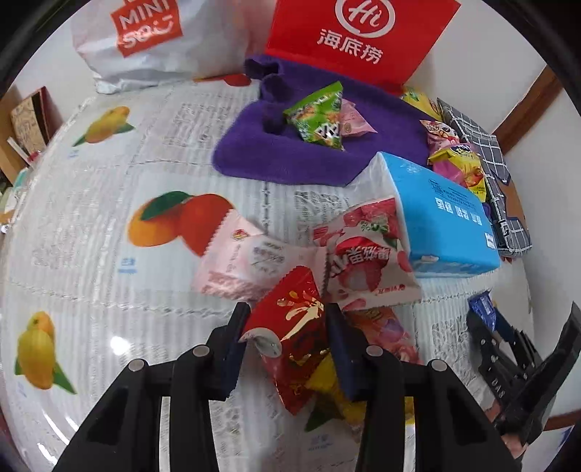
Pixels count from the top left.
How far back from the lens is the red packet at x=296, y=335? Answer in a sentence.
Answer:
In this image, the depth of the red packet at x=296, y=335 is roughly 9.1 cm.
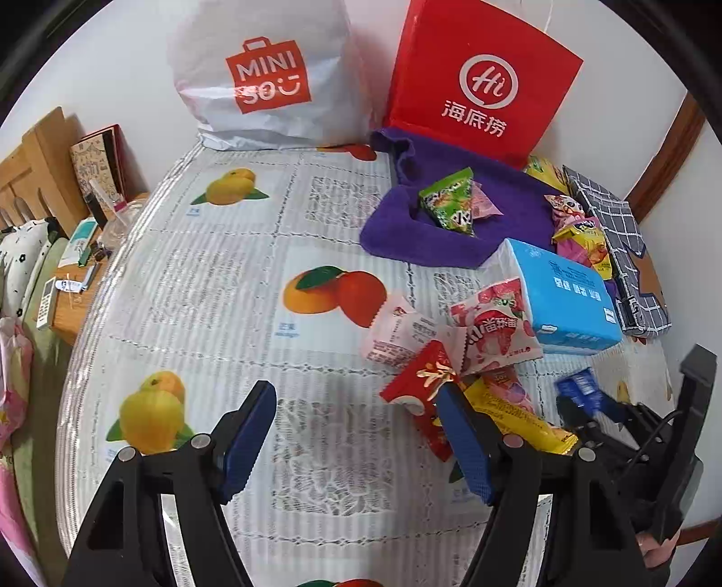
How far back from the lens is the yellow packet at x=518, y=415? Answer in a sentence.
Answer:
In this image, the depth of the yellow packet at x=518, y=415 is roughly 13.4 cm.
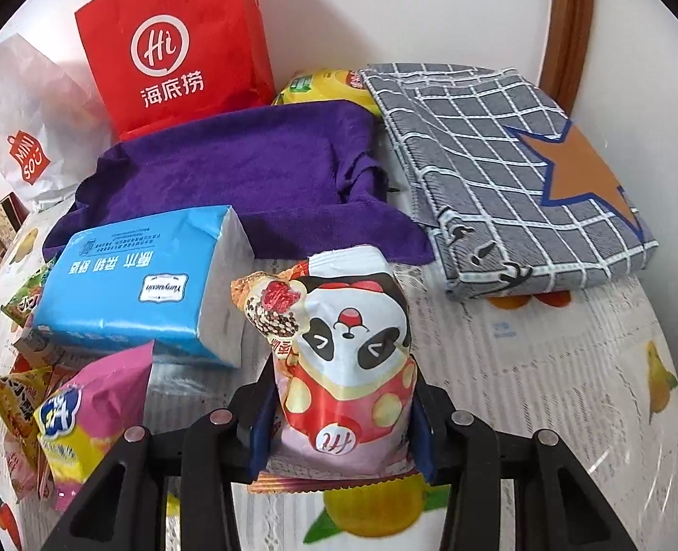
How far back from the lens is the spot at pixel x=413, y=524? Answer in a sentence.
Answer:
In this image, the depth of the spot at pixel x=413, y=524 is roughly 10.4 cm.
